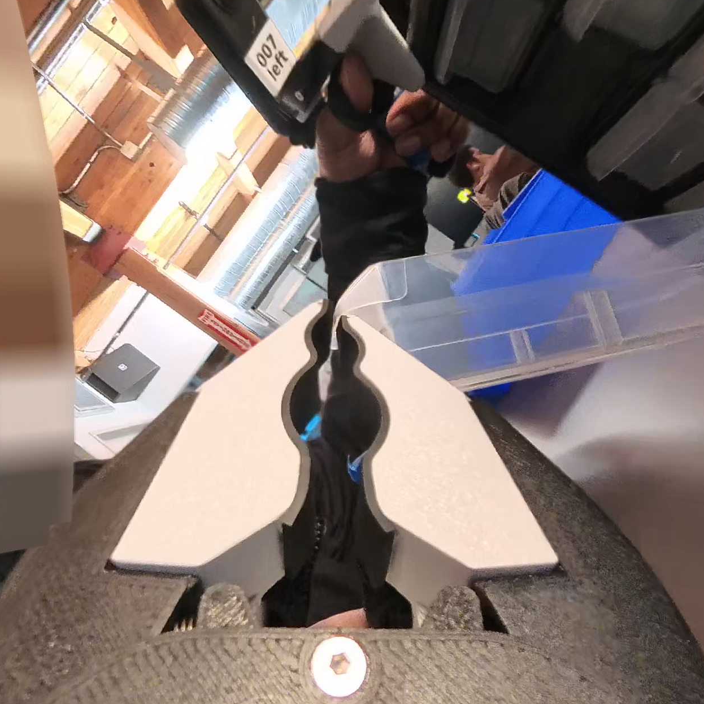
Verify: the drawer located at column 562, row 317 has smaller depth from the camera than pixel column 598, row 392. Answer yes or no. yes
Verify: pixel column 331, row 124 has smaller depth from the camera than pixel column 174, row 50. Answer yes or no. yes
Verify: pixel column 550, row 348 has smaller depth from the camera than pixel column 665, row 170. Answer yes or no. yes
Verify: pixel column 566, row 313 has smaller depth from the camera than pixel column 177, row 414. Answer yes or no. no
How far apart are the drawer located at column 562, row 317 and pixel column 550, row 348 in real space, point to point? 1.2 cm
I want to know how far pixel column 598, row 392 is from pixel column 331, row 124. 24.5 cm
